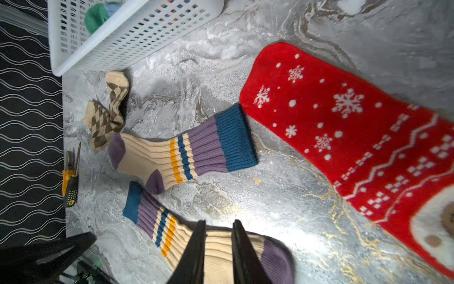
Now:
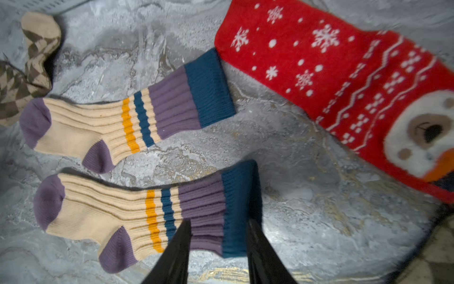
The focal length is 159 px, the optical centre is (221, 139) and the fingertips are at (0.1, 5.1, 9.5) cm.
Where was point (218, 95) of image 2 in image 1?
[241, 148]
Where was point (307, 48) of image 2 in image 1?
[327, 112]
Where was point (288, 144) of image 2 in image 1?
[306, 199]
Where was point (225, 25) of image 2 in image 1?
[249, 83]
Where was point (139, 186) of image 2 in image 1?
[183, 209]
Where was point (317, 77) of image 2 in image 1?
[337, 142]
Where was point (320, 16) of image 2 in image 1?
[343, 79]
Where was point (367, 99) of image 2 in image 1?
[387, 178]
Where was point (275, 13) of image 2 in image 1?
[296, 73]
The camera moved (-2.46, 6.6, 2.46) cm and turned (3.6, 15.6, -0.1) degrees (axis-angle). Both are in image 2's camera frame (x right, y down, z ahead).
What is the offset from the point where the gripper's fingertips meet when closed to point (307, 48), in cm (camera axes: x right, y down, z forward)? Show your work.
In image 1: (327, 112)
Lens distortion: small
Without the rotation = (327, 112) rotated by (-3.6, -15.6, 0.1) degrees = (272, 125)
Parallax in y = 125 − 48 = 77 px
Pixels from centre = 125 − 139 = -14 px
Depth = (focal length × move down − pixels from centre × move ahead) ÷ parallax = (159 × 6.6 − (-14) × 2.46) ÷ 77 = (1049.4 − (-34.44)) ÷ 77 = 1083.84 ÷ 77 = 14.1 cm
Right of the camera ≈ 7.7 cm
Down from the camera ≈ -7.6 cm
Offset = (right, down, depth) − fingertips = (7.7, -7.6, 14.1) − (0.1, 5.1, 9.5) = (7.6, -12.7, 4.6) cm
Between the fingers? no
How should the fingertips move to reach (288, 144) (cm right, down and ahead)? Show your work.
In image 1: (306, 199)
Lens distortion: small
Without the rotation = (306, 199) rotated by (-3.6, -15.6, 0.1) degrees = (258, 204)
Parallax in y = 204 − 144 = 60 px
Pixels from centre = 204 − 139 = 65 px
Depth = (focal length × move down − pixels from centre × move ahead) ÷ parallax = (159 × 6.6 − 65 × 2.46) ÷ 60 = (1049.4 − 159.9) ÷ 60 = 889.5 ÷ 60 = 14.8 cm
Right of the camera = (x − centre x) × depth ÷ focal length = (288 − 221) × 14.8 ÷ 159 = 6.2 cm
Down from the camera = (y − centre y) × depth ÷ focal length = (144 − 139) × 14.8 ÷ 159 = 0.5 cm
Offset = (right, down, depth) − fingertips = (6.2, 0.5, 14.8) − (0.1, 5.1, 9.5) = (6.1, -4.6, 5.3) cm
Between the fingers? no
